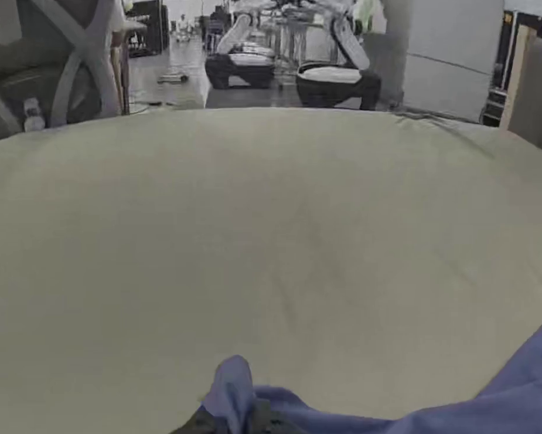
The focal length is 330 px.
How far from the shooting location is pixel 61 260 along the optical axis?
290 mm

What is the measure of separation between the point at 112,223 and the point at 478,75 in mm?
3433

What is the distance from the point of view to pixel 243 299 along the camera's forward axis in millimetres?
266

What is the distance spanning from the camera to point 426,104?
9.235 ft

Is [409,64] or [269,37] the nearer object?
[409,64]

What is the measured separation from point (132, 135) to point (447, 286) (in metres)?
0.591

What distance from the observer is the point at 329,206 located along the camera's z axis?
1.336 ft

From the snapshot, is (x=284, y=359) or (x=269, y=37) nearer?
(x=284, y=359)

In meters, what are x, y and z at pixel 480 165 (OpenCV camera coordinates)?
(0.430, -0.116, 0.605)

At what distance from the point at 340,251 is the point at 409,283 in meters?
0.075

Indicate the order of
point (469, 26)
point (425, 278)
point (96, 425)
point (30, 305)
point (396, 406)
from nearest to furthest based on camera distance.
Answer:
1. point (96, 425)
2. point (396, 406)
3. point (30, 305)
4. point (425, 278)
5. point (469, 26)

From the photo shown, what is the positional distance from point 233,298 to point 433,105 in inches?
125.47

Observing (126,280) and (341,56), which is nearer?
(126,280)

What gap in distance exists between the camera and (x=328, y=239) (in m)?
0.346

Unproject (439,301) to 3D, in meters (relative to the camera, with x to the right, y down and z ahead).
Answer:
(0.158, 0.073, 0.279)

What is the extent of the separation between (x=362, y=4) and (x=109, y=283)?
347.7 cm

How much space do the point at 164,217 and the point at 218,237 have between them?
74 mm

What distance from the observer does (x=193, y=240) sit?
332 millimetres

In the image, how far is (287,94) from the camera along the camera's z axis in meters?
3.175

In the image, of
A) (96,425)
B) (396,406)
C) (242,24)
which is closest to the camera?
(96,425)

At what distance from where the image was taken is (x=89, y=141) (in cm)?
59.1

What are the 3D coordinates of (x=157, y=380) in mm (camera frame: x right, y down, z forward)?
(-75, 108, 195)

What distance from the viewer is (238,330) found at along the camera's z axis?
239 millimetres
